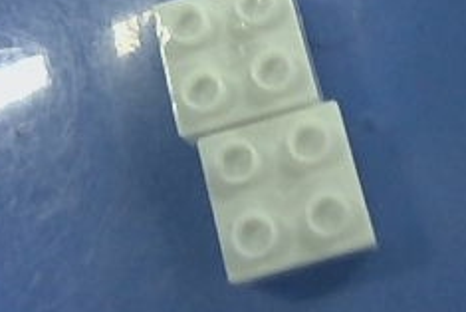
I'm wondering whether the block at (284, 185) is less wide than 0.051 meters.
Yes.
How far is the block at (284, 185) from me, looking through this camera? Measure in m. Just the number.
0.196
